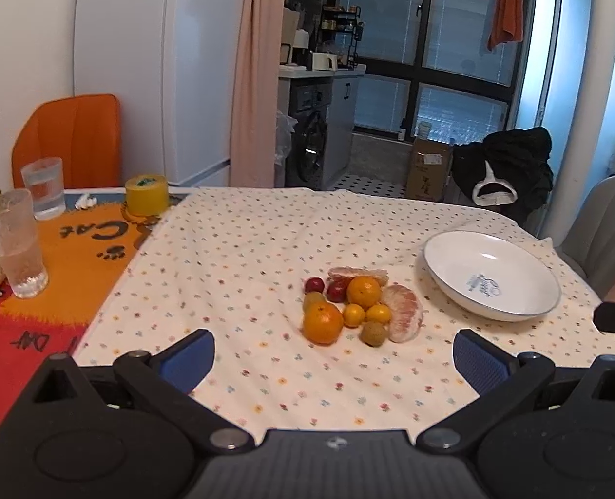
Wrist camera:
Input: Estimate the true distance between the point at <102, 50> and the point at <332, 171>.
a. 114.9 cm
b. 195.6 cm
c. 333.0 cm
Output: b
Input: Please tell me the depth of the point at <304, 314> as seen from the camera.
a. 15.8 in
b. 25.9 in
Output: a
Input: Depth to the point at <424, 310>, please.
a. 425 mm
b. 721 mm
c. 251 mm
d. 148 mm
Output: a
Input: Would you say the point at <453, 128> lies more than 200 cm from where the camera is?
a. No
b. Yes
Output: b
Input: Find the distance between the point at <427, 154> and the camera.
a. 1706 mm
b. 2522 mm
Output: b
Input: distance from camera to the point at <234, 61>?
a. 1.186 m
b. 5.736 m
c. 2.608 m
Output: a
